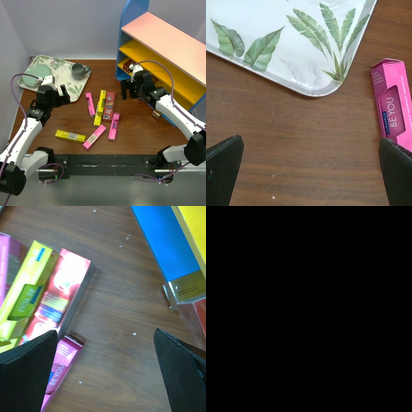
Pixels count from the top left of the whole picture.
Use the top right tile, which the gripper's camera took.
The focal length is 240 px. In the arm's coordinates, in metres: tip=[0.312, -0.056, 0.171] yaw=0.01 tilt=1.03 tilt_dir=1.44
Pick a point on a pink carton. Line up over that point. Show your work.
Pink carton: at (394, 107)
Going straight down, the gripper lands at: (286, 143)
Gap right in the picture ≈ 0.138 m
Gap up in the picture ≈ 0.047 m
Picture right, in the arm's axes = (cos(yaw), sin(yaw)) = (cos(0.01), sin(0.01)) = (1.000, 0.010)
Picture up, in the arm's axes = (-sin(yaw), cos(yaw)) = (-0.010, 1.000)
Move = gap right × picture right + gap up × picture up = 0.138 × (1.000, 0.010) + 0.047 × (-0.010, 1.000) = (0.138, 0.048) m
Goal = tip + move = (0.312, -0.056) + (0.138, 0.048) = (0.450, -0.008) m
Length of the move = √(0.138² + 0.048²) = 0.146 m
Lined up before moving (within 0.02 m)? 0.146 ≥ 0.02, so no
